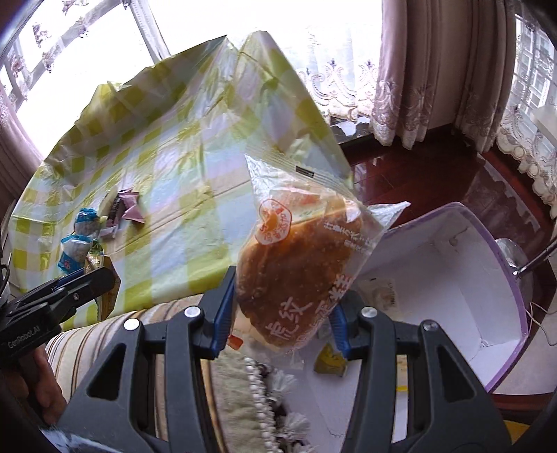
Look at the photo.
- Which is at a greater distance from the camera, the spot at [440, 155] or the spot at [319, 97]?
A: the spot at [319, 97]
B: the spot at [440, 155]
- B: the spot at [440, 155]
- Which is at a greater distance from the camera, the spot at [275, 307] or the spot at [131, 94]?
A: the spot at [275, 307]
B: the spot at [131, 94]
- B: the spot at [131, 94]
- Which is at a greater distance from the camera, the spot at [213, 328] or the spot at [238, 383]?
A: the spot at [213, 328]
B: the spot at [238, 383]
- B: the spot at [238, 383]
- The spot at [238, 383] is how far from the spot at [213, 328]?
A: 102mm
B: 161mm
- A: 102mm
- Is the spot at [371, 311] less than 36mm away from where the picture was taken?
A: No
B: Yes
- A: No
